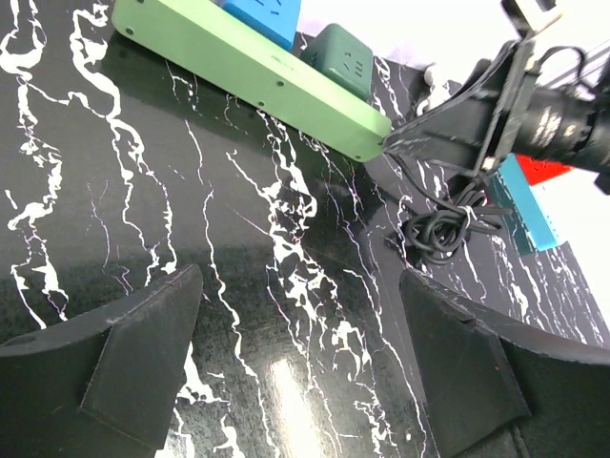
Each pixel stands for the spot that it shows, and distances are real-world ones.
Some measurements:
The vector from the point at [326, 437] to the point at [495, 415] has a length of 0.211 m.
The vector from the point at [442, 392] to the strip at pixel [249, 77] has a length of 0.266 m.
The vector from the point at [179, 260] to the point at [308, 252] has a length of 0.107 m.
The vector from the point at [155, 134] to the point at [229, 198] has a length of 0.069 m.
